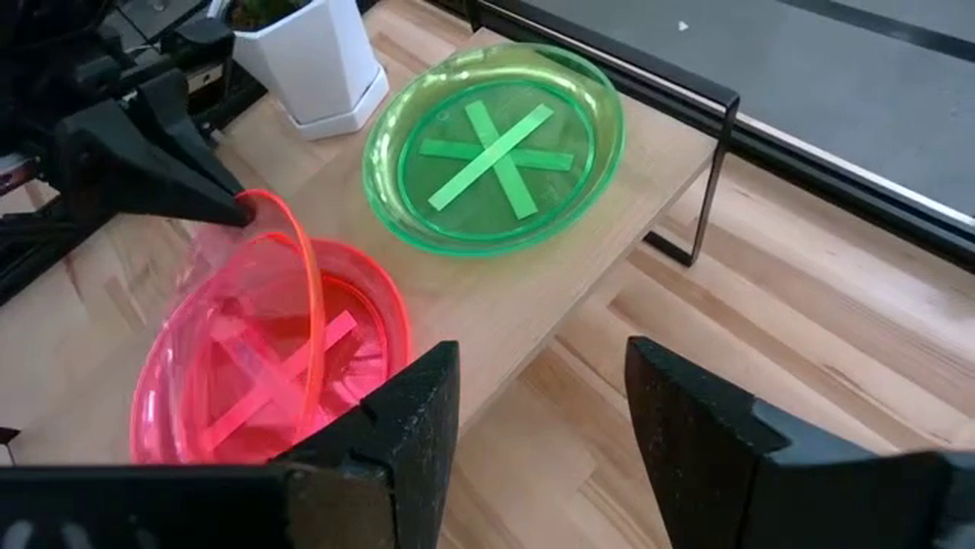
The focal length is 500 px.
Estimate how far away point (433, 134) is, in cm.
32.1
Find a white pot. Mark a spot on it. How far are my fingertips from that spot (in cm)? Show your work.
Where the fingertips would meet: pixel (545, 360), depth ≈ 10.9 cm
White pot: pixel (313, 61), depth ≈ 47.6 cm
Ahead = object depth - fingertip depth = 47.6 - 10.9 = 36.7 cm
Right of the fingertips ≈ -18.9 cm
Down from the fingertips ≈ -22.6 cm
Straight-line distance = √(ahead² + right² + down²) = √(36.7² + (-18.9)² + (-22.6)²) = 47.1 cm
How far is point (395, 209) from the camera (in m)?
0.290
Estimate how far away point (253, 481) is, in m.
0.035
